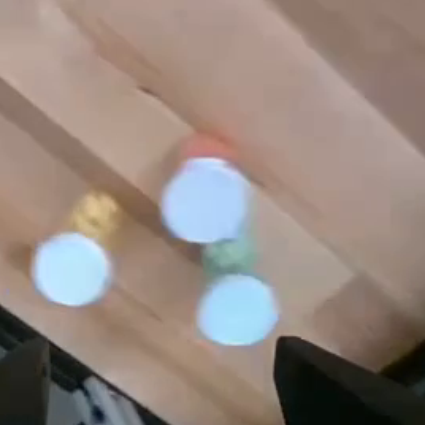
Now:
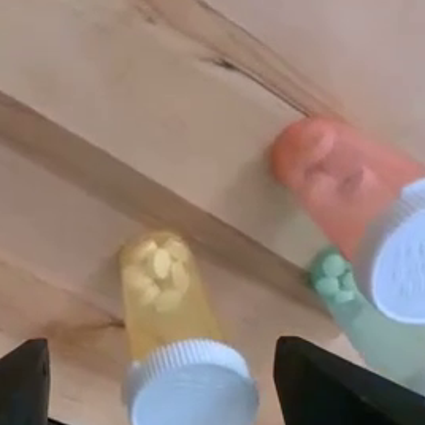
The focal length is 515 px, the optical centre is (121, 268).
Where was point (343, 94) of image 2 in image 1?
[221, 121]
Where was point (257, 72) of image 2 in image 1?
[166, 98]
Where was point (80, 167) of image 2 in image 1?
[53, 141]
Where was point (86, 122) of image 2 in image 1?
[60, 114]
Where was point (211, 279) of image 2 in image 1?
[132, 234]
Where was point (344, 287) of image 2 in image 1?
[220, 255]
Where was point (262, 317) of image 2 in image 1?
[168, 264]
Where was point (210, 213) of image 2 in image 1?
[133, 186]
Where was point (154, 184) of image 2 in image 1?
[98, 160]
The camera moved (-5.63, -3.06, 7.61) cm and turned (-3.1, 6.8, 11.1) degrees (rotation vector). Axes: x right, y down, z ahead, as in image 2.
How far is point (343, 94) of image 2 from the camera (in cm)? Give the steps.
Same point in image 1: (221, 121)
Lens distortion: small
With the camera's turn undone = (221, 121) rotated by (3.1, -6.8, -11.1) degrees = (127, 82)
Parallax in x = 127 − 343 = -216 px
Pixels from centre = 127 − 121 = 6 px
Depth = (focal length × move right − pixels from centre × move ahead) ÷ parallax = (515 × (-5.63) − 6 × 7.61) ÷ (-216) = (-2899.45 − 45.66) ÷ (-216) = -2945.11 ÷ (-216) = 13.6 cm
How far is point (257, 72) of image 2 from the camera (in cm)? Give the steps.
Same point in image 1: (166, 98)
Lens distortion: small
With the camera's turn undone = (166, 98) rotated by (3.1, -6.8, -11.1) degrees = (68, 67)
Parallax in x = 68 − 257 = -189 px
Pixels from centre = 68 − 121 = -53 px
Depth = (focal length × move right − pixels from centre × move ahead) ÷ parallax = (515 × (-5.63) − (-53) × 7.61) ÷ (-189) = (-2899.45 − (-403.33)) ÷ (-189) = -2496.12 ÷ (-189) = 13.2 cm
